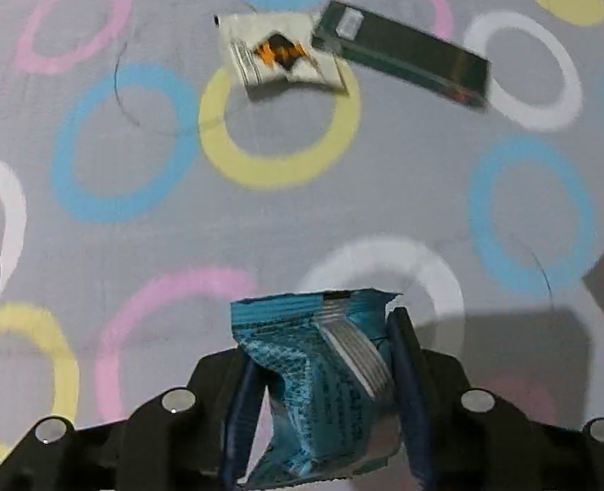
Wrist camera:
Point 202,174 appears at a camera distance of twenty-four centimetres.
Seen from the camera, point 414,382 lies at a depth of nine centimetres.
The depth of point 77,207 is twenty-four centimetres.
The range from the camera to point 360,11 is twenty-six centimetres.
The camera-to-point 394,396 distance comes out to ten centimetres.
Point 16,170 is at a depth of twenty-four centimetres.
